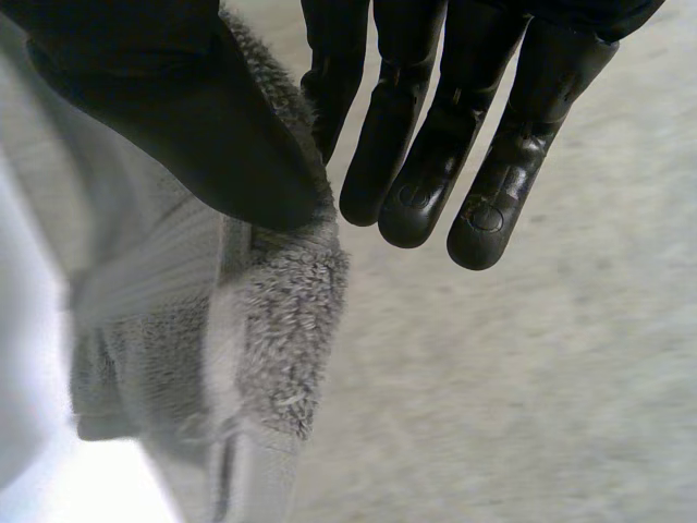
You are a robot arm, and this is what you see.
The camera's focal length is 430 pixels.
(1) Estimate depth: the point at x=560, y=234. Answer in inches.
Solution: 21.6 in
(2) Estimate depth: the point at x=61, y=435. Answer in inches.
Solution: 17.8 in
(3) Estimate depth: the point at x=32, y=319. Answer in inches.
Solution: 19.1 in
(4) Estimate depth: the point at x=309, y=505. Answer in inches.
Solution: 22.0 in
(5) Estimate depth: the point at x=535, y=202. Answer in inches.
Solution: 21.6 in
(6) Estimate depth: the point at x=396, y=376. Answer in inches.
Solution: 22.1 in
